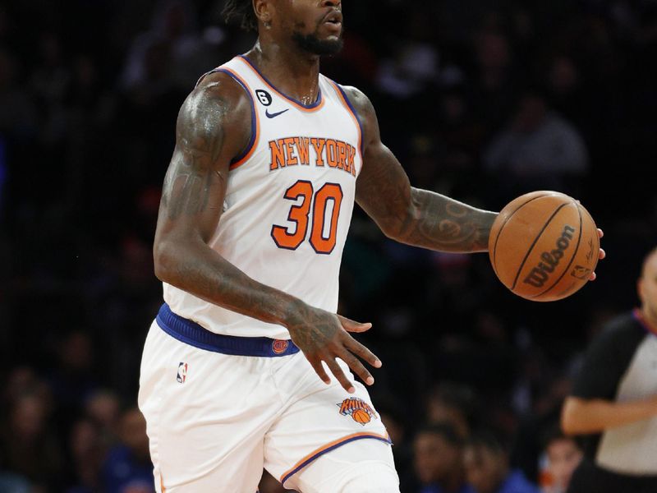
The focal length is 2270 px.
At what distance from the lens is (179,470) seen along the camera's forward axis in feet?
28.2

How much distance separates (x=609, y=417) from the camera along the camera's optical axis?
11.6 meters

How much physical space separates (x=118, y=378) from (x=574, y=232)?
1051cm

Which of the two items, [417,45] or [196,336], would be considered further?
[417,45]

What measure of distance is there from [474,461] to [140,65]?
9.17m

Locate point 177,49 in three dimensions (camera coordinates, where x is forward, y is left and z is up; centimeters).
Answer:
(2262, 150, 196)

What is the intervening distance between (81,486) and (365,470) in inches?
427

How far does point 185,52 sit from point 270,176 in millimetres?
14016

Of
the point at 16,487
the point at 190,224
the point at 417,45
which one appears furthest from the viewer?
the point at 417,45

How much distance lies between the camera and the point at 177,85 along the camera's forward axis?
22156 millimetres

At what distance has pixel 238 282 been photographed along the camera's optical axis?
7719 mm

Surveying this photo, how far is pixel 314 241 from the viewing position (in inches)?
343

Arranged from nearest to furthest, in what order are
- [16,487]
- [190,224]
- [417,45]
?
[190,224]
[16,487]
[417,45]

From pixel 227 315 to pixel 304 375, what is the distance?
1.21 ft

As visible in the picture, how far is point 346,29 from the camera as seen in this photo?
75.3 feet

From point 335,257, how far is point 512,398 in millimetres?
9380

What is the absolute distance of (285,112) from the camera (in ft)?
28.8

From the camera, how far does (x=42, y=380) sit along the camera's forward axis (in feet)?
62.4

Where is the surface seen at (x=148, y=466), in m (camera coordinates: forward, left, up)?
(17.11, 1.36, -1.66)

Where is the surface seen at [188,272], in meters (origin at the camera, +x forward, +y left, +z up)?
(7.79, 0.48, -0.09)

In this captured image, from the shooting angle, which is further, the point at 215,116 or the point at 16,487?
the point at 16,487

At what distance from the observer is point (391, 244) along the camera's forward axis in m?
20.7

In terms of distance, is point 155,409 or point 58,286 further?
point 58,286
